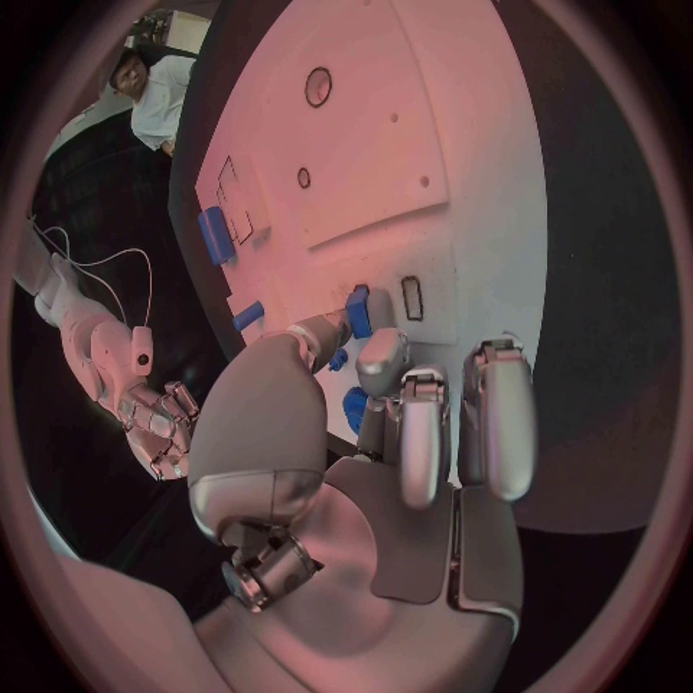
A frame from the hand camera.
How much farther than the spot at x=420, y=277 is the spot at x=234, y=244 from the camera? [centimeters] Answer in a sentence.
Answer: The distance from the camera to the spot at x=234, y=244 exceeds that to the spot at x=420, y=277 by 10.4 centimeters.
Work out how far the spot at x=471, y=337 is from the camera's viewpoint. [centimeters] Answer in a sentence.
Answer: The spot at x=471, y=337 appears at a camera distance of 11.2 centimeters.
Depth of the spot at x=204, y=270 from the viewer? [centimeters] Answer in a sentence.
Answer: The picture puts the spot at x=204, y=270 at a depth of 33.9 centimeters.
Which is farther away in this picture, the spot at x=199, y=270 or the spot at x=402, y=207? Answer in a sentence.
Answer: Comparing the spot at x=402, y=207 and the spot at x=199, y=270, the more distant object is the spot at x=199, y=270.
Please report the distance between the lens and the spot at x=430, y=318. [centimeters] Answer in a sentence.
Answer: Measured from the camera, the spot at x=430, y=318 is 11.6 centimeters away.
How distant is the spot at x=471, y=337 from the spot at x=430, y=318? [centimeters] Answer in a sentence.
Answer: The spot at x=430, y=318 and the spot at x=471, y=337 sit about 2.9 centimeters from each other.
Estimate how far the spot at x=420, y=277 lies from the spot at x=204, y=270 in the physical scene. [centimeters] Answer in a sentence.
Answer: Measured point to point, the spot at x=204, y=270 and the spot at x=420, y=277 are 43.2 centimeters apart.
What's the as-the-crow-flies distance from the spot at x=199, y=270 to the spot at x=234, y=244? [centimeters] Answer in a sentence.
Answer: Measured in 3D, the distance from the spot at x=199, y=270 to the spot at x=234, y=244 is 24.7 centimeters.
